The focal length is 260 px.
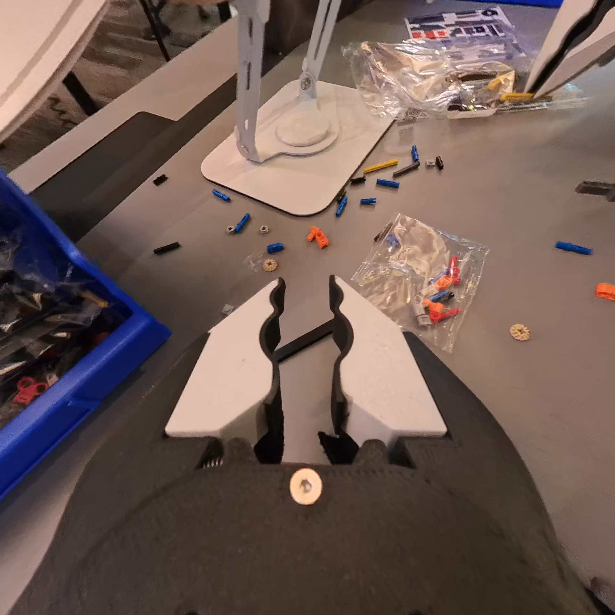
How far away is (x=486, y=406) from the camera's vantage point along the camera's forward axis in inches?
6.91

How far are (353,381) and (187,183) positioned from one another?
1.036ft

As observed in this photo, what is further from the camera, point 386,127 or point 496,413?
point 386,127

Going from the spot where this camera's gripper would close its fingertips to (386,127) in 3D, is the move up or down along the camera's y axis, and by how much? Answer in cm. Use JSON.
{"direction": "up", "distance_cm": 19.9}

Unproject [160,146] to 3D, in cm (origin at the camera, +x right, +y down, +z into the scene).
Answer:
(-18.9, -20.8, 33.3)

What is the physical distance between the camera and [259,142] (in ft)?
1.014

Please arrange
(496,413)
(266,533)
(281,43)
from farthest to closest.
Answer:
(281,43) → (496,413) → (266,533)

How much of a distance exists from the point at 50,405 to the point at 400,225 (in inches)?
11.29

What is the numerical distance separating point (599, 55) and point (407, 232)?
16.7 centimetres

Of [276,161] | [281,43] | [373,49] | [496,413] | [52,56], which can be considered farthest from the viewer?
[281,43]

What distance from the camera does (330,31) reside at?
27.8cm

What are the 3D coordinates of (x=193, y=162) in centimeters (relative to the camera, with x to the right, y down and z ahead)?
(-13.9, -17.6, 31.3)

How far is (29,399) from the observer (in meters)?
0.162

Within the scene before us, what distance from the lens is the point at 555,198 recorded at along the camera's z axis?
0.808 feet

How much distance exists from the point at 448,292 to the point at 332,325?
9.7cm

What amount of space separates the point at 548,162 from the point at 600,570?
33.0 cm

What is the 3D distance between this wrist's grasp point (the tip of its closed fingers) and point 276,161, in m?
0.212

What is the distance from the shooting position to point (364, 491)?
0.159ft

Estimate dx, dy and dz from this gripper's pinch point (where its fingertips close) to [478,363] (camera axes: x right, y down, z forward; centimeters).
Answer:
(12.4, 5.6, 3.6)

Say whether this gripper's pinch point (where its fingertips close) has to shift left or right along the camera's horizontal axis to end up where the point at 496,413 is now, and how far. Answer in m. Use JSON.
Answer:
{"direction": "right", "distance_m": 0.126}

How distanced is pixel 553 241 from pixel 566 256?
0.017 metres

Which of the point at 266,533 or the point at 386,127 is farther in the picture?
the point at 386,127

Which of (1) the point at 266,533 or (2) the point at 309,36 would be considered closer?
(1) the point at 266,533

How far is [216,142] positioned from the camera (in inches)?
12.90

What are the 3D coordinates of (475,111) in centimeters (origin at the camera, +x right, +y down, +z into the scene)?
(19.2, -22.4, 29.4)

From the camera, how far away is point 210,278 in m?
0.238

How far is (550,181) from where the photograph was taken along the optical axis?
0.256m
